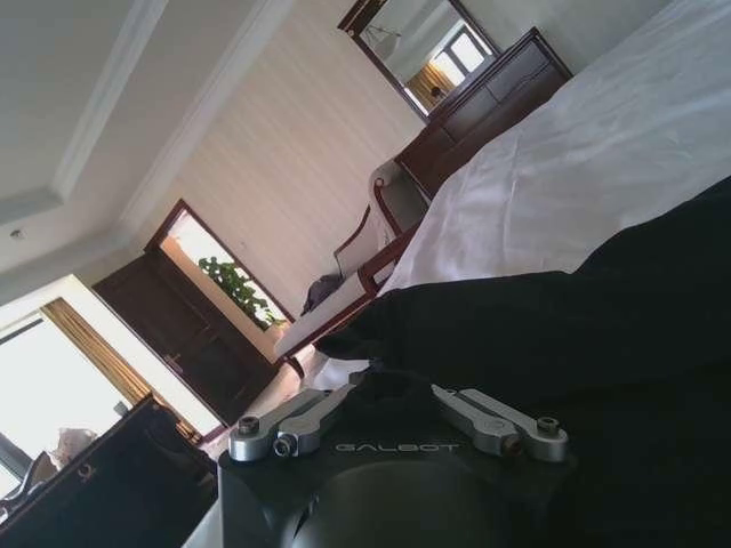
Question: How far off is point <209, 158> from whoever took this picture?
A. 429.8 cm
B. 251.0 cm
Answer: A

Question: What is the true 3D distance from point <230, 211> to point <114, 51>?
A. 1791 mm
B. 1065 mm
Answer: A

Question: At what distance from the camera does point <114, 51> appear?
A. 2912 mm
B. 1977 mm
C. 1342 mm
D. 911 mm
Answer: A

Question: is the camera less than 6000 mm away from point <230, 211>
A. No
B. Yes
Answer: B

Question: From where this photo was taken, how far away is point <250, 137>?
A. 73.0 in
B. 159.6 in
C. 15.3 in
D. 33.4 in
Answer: B

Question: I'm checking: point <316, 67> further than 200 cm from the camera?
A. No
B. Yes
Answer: B

